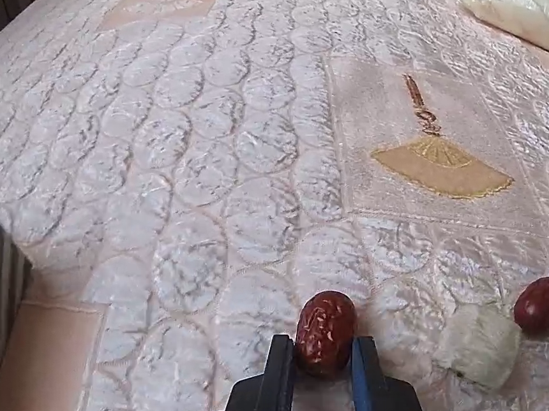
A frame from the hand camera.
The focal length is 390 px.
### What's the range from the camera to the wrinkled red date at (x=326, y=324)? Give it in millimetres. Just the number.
121

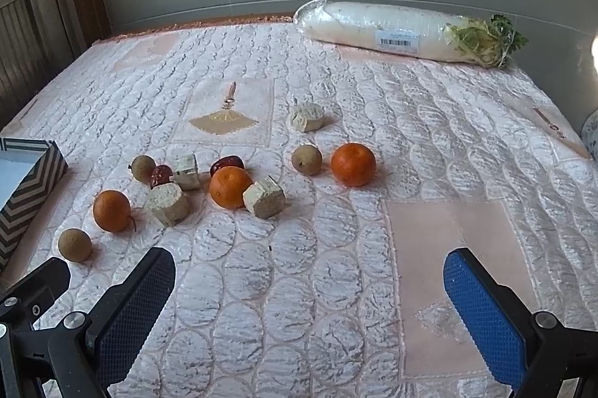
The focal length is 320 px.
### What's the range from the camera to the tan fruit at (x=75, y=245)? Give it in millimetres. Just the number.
187

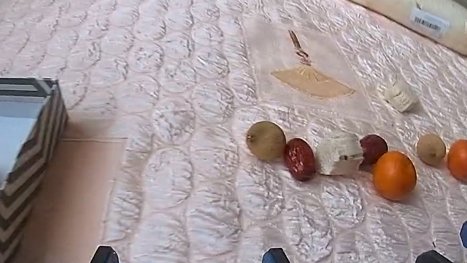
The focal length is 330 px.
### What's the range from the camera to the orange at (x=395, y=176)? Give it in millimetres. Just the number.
180

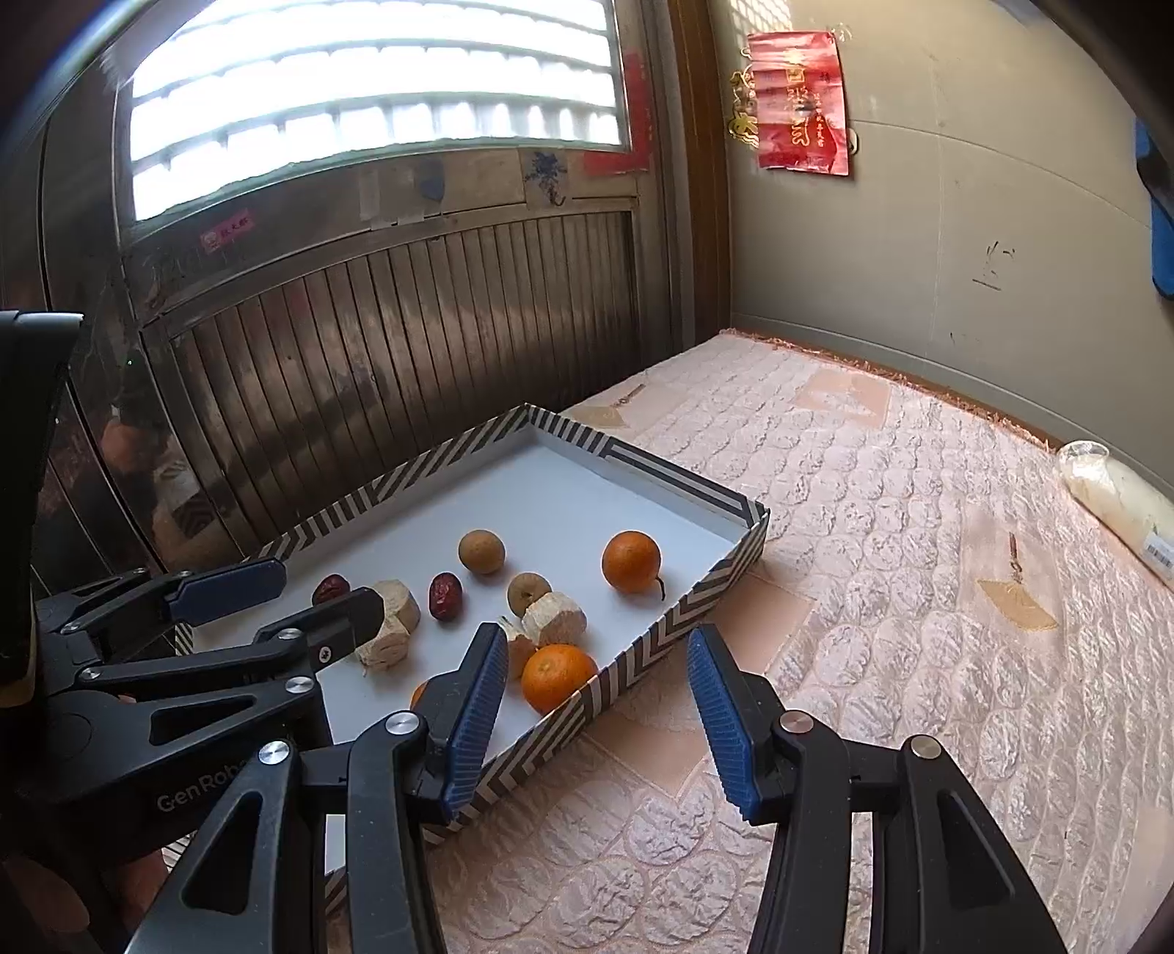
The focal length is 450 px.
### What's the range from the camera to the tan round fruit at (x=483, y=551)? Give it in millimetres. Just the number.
254

